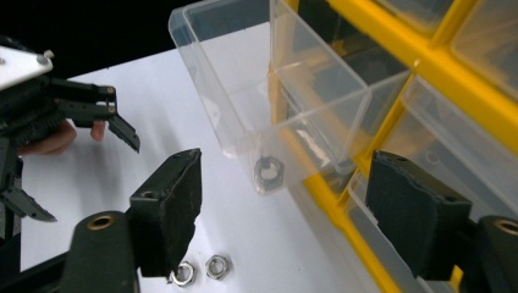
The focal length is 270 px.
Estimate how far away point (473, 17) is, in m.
0.107
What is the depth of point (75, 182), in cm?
32.7
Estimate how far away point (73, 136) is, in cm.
29.3
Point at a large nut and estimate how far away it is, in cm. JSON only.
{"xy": [216, 265], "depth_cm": 27.1}
